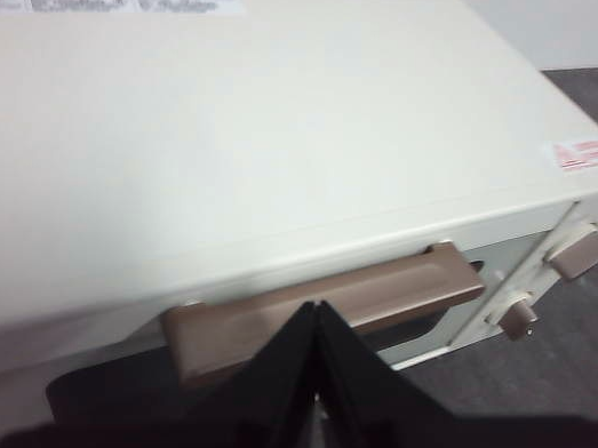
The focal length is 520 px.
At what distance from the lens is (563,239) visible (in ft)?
0.971

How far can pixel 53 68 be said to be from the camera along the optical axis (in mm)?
234

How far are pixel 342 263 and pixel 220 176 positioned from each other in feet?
0.199

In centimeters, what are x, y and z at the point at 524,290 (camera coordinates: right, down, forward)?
(15.3, 4.5, 35.0)

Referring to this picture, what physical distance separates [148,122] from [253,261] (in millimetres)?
82

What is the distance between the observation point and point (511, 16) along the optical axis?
0.688 meters

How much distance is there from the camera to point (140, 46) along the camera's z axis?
25.9 cm

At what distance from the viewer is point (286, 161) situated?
0.225 metres

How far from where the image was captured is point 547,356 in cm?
44.6

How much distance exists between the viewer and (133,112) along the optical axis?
22.5 cm

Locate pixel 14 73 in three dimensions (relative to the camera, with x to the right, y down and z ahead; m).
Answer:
(-0.122, -0.064, 0.226)

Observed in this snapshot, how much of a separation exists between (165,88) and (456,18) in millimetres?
232

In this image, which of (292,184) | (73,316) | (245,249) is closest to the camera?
(73,316)

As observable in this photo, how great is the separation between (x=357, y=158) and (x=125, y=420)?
0.521 ft

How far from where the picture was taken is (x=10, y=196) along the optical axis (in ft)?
0.604

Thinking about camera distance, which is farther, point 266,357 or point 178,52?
point 178,52

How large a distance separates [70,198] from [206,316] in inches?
2.53

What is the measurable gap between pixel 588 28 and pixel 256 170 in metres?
0.764

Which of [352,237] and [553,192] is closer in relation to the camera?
[352,237]

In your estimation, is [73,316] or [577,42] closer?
[73,316]

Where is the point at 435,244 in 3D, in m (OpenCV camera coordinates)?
(0.061, 0.009, 0.230)

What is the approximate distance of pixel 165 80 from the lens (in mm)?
245

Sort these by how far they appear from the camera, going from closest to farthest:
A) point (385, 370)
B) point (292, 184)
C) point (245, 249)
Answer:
point (385, 370) < point (245, 249) < point (292, 184)
